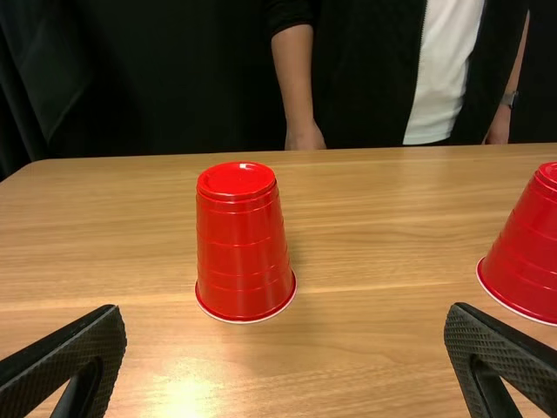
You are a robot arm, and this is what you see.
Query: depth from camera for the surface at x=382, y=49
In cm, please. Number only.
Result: 59.2
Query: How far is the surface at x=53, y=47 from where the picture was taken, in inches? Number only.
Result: 22.9
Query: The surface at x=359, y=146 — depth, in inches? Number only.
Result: 27.0
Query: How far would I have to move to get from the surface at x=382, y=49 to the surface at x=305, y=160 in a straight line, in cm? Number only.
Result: 24.0
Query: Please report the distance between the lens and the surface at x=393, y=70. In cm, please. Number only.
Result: 61.1
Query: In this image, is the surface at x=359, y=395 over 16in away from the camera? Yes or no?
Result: no
